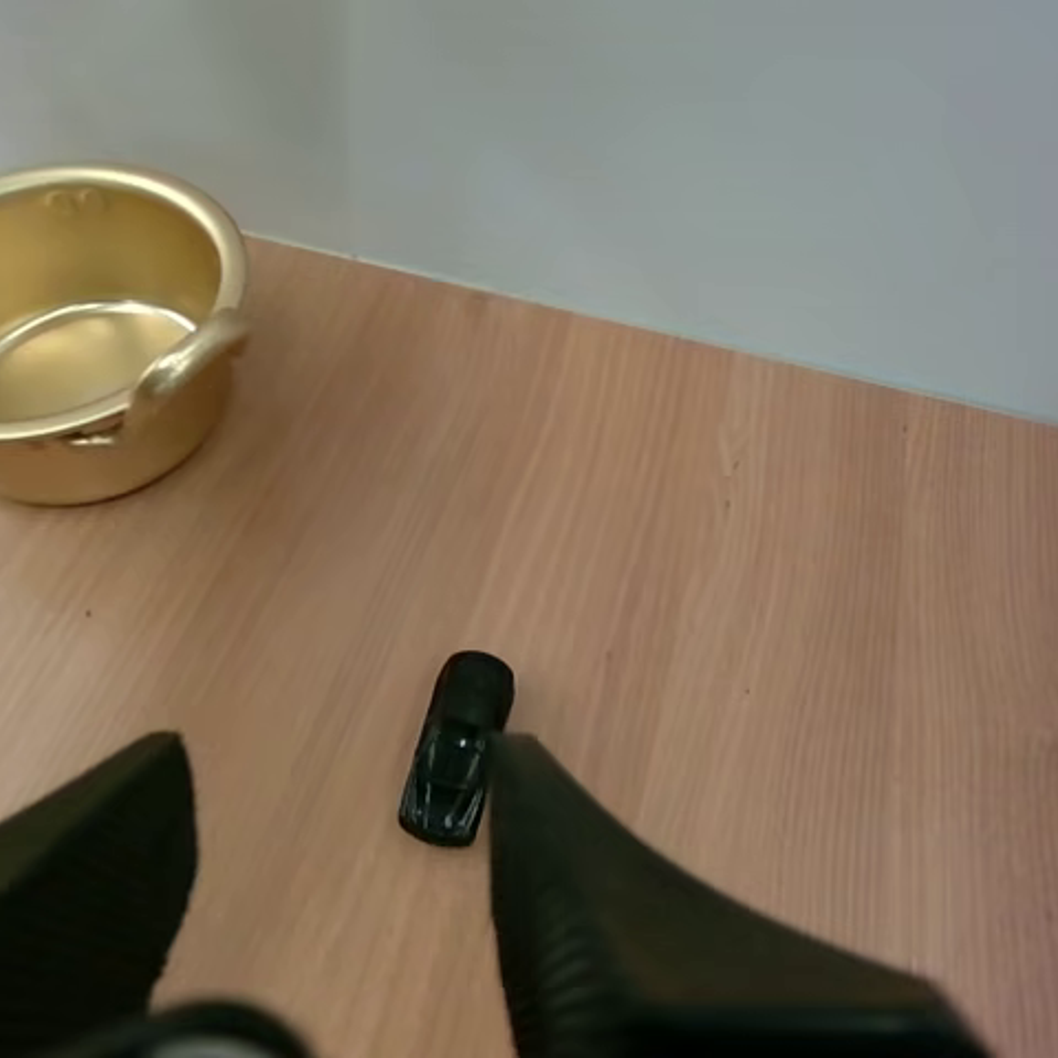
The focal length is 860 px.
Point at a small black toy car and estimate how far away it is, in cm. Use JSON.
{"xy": [444, 794], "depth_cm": 28.3}
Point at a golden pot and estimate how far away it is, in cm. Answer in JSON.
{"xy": [42, 325], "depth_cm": 41.4}
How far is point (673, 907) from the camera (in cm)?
7.7
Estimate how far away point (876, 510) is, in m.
0.369
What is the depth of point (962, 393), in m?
0.403
